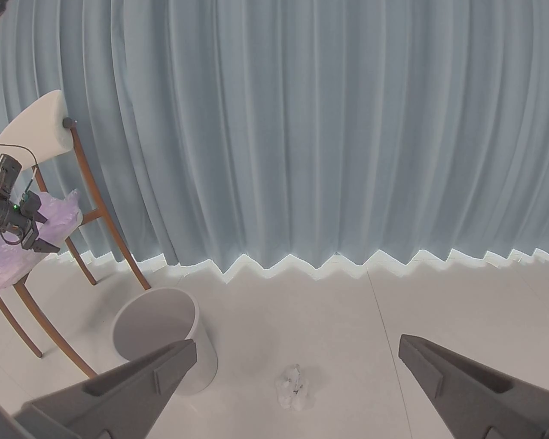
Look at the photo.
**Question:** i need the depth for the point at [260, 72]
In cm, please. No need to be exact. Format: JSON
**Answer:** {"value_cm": 56}

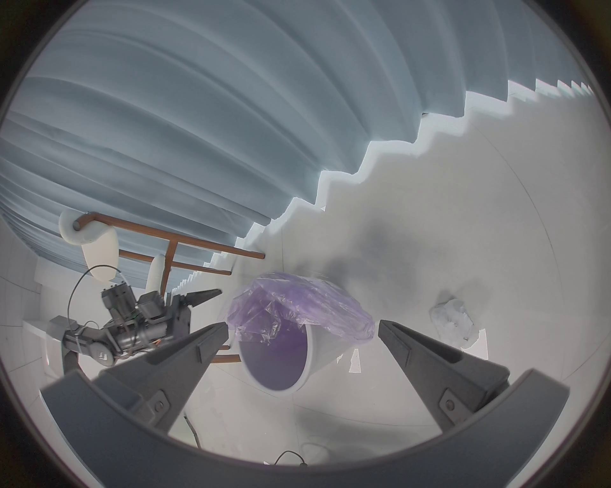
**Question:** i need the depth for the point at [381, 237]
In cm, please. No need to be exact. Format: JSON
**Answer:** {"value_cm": 41}

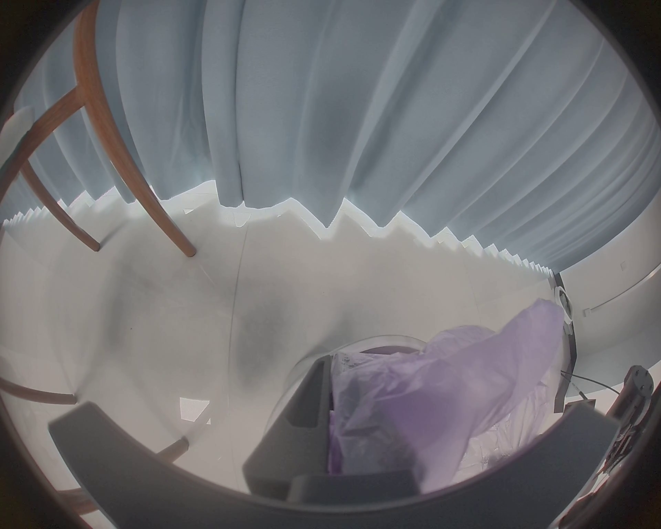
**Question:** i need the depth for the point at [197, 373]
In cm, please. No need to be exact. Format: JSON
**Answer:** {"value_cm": 26}

